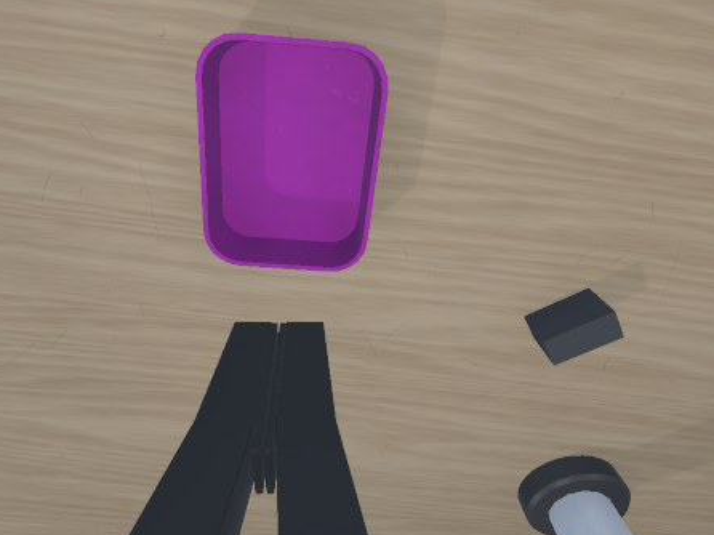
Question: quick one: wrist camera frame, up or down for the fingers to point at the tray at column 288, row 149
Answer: Nudge it up.

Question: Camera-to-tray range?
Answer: 236 mm.

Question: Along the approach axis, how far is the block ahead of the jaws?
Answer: About 128 mm, forward only.

